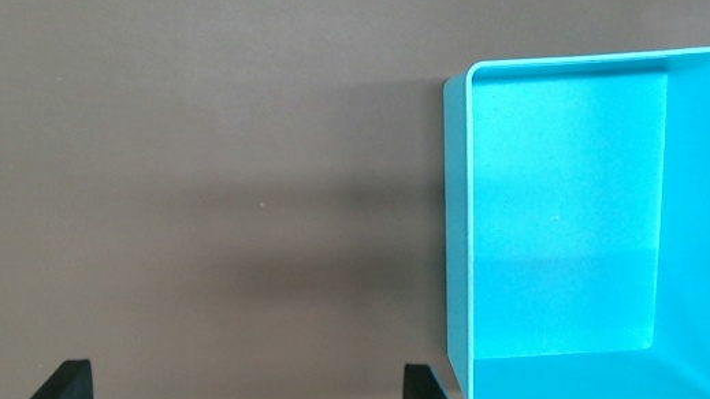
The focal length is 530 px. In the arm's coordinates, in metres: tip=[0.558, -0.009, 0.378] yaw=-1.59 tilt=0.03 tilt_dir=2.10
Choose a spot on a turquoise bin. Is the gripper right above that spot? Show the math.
Turquoise bin: at (457, 238)
Where the gripper would land: (282, 194)
Offset right in the picture ~ 0.165 m
Offset up in the picture ~ -0.036 m
Picture right, in the arm's axes = (cos(yaw), sin(yaw)) = (cos(-1.59), sin(-1.59)) = (-0.019, -1.000)
Picture up, in the arm's axes = (-sin(yaw), cos(yaw)) = (1.000, -0.019)
Move = offset right * picture right + offset up * picture up = 0.165 * (-0.019, -1.000) + (-0.036) * (1.000, -0.019) = (-0.039, -0.164) m
Target = tip + move = (0.558, -0.009) + (-0.039, -0.164) = (0.519, -0.173) m
Length of the move = sqrt((-0.039)**2 + (-0.164)**2) = 0.169 m
Lined up (within 0.02 m)? 0.169 >= 0.02, so no
